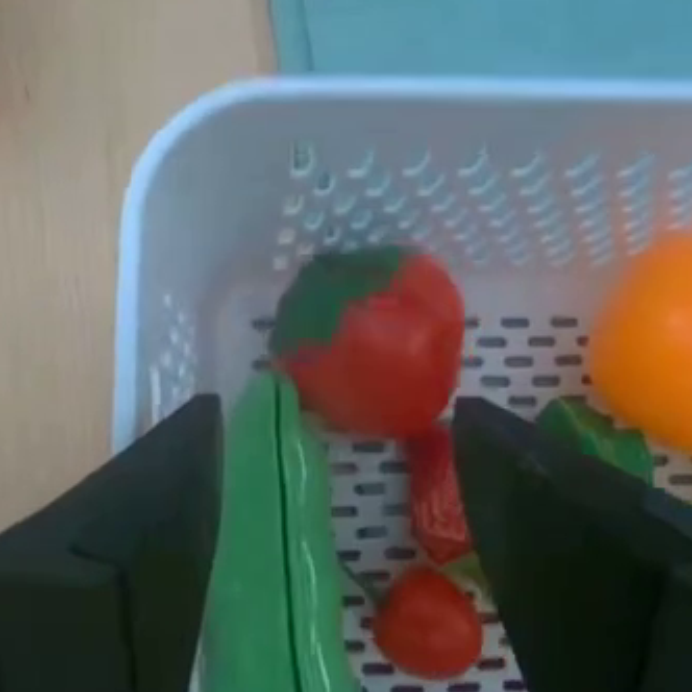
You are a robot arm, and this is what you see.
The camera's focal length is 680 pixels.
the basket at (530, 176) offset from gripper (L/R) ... right 4 centimeters
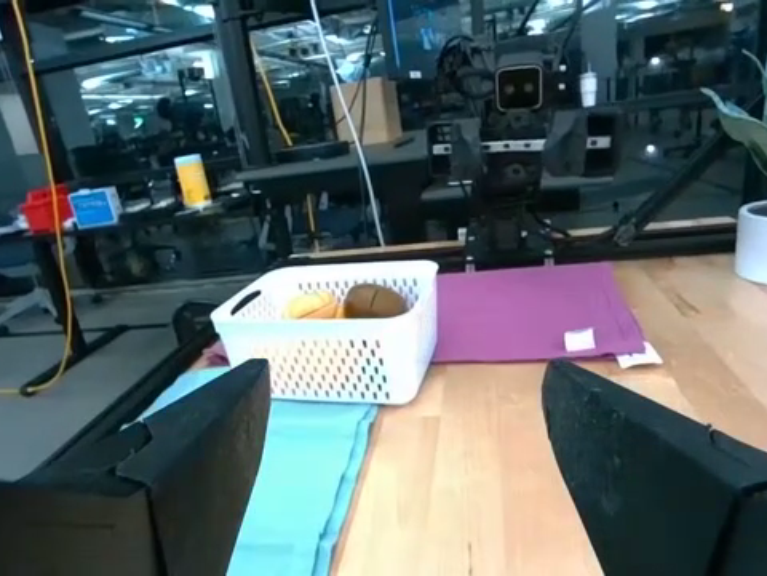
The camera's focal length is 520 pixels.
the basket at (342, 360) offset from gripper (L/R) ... left 3 centimeters
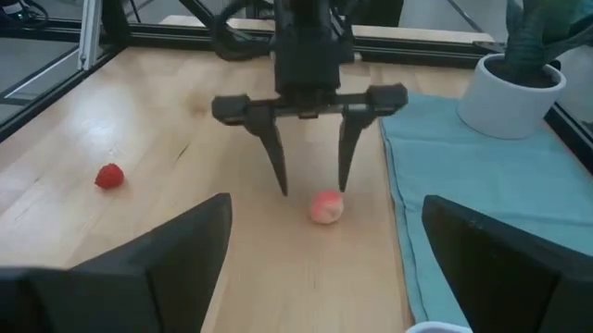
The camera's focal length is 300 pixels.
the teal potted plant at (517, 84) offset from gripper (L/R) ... right 26 centimeters
